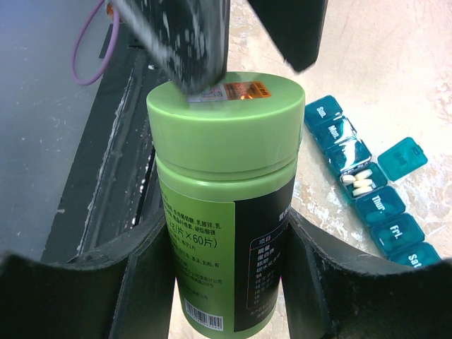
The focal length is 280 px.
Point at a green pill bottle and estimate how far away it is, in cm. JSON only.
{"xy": [227, 141], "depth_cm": 7.0}
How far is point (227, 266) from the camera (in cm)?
9.6
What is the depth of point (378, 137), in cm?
30.2
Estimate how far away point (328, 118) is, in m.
0.296
